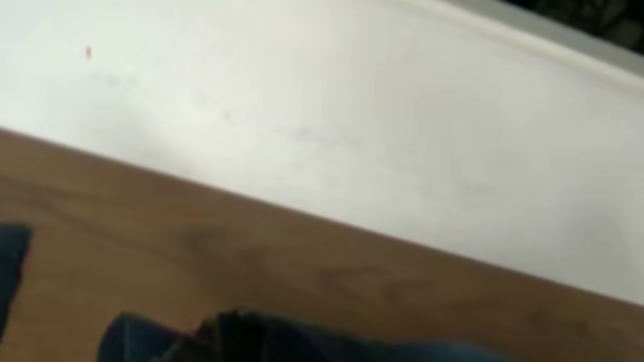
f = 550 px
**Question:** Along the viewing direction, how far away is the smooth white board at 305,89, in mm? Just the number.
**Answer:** 693

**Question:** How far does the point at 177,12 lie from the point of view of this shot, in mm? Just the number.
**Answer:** 639

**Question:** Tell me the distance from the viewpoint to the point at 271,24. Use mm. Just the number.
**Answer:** 638

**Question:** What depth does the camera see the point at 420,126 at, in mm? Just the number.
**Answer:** 715

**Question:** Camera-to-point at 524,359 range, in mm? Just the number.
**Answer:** 778

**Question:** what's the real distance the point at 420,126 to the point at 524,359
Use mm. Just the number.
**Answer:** 374

